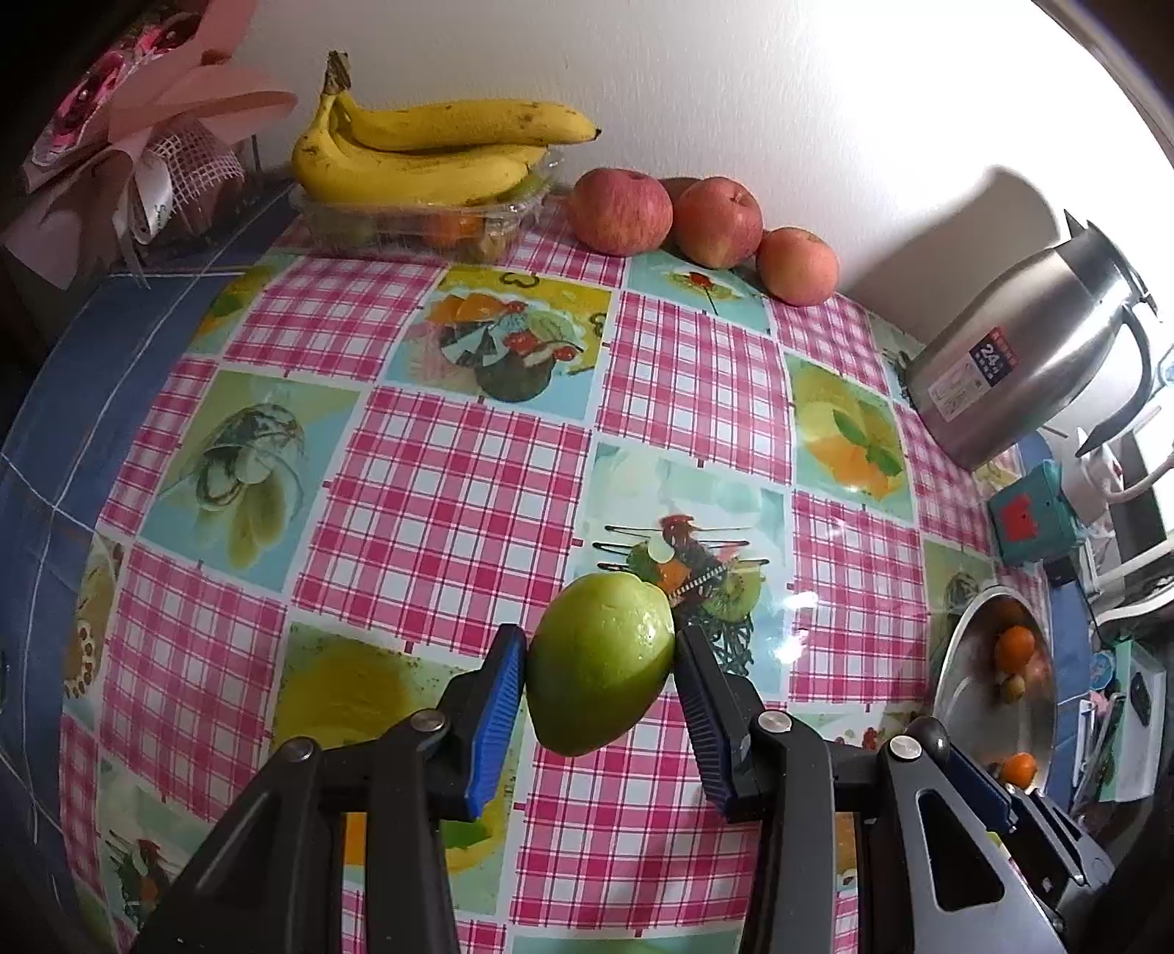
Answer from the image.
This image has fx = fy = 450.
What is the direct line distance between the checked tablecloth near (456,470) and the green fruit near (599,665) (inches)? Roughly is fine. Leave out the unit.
6
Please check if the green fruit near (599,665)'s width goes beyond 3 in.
No
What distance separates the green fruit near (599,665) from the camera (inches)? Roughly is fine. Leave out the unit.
4
